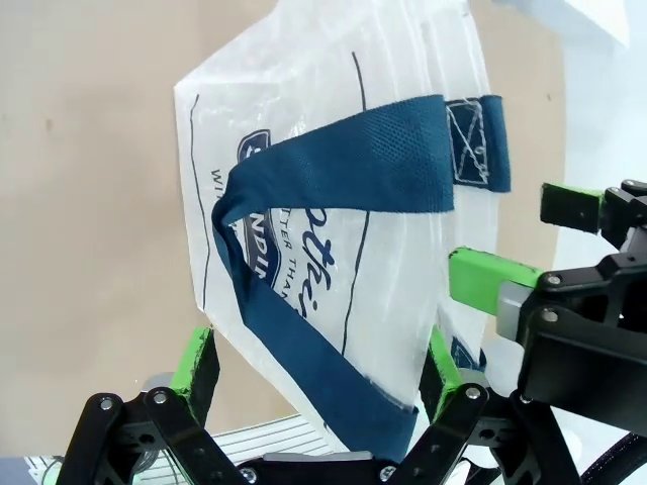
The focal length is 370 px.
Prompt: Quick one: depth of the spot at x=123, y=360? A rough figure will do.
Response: That's 36 centimetres.

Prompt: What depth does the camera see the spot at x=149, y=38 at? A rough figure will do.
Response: That's 29 centimetres.

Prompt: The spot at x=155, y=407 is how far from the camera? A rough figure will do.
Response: It's roughly 9 centimetres from the lens.

